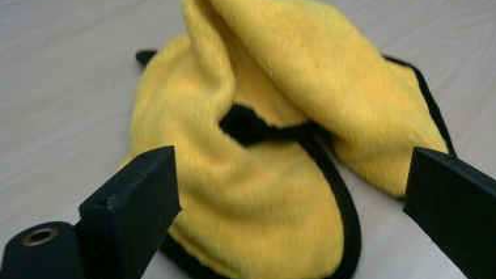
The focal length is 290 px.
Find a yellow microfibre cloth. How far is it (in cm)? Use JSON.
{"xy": [274, 75], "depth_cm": 17.3}
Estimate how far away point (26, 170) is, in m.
0.182
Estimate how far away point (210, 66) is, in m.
0.171
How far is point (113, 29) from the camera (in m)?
0.277
